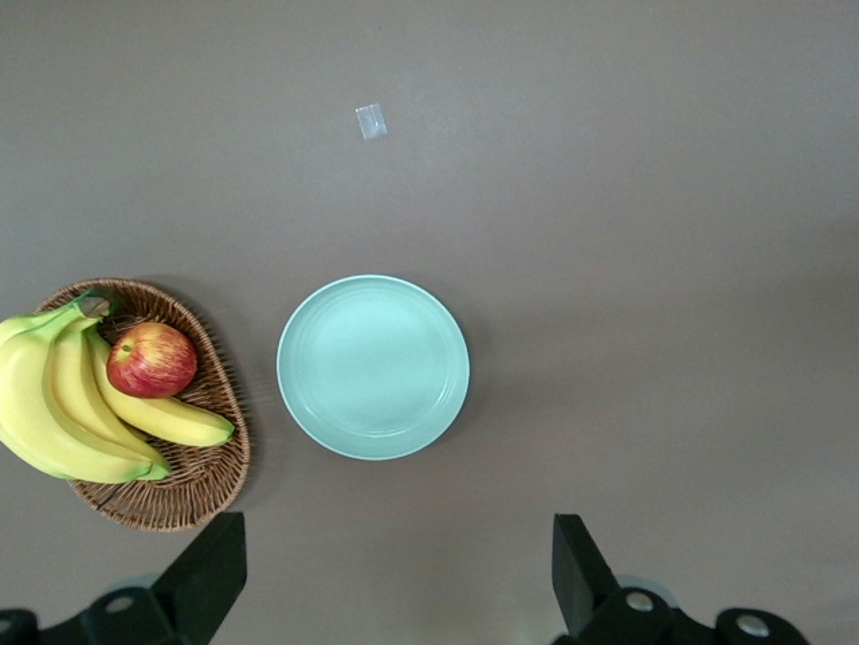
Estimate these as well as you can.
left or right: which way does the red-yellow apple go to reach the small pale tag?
right

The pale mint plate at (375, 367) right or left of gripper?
left

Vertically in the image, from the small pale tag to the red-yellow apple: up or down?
down

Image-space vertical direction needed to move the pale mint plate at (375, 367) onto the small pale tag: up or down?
up

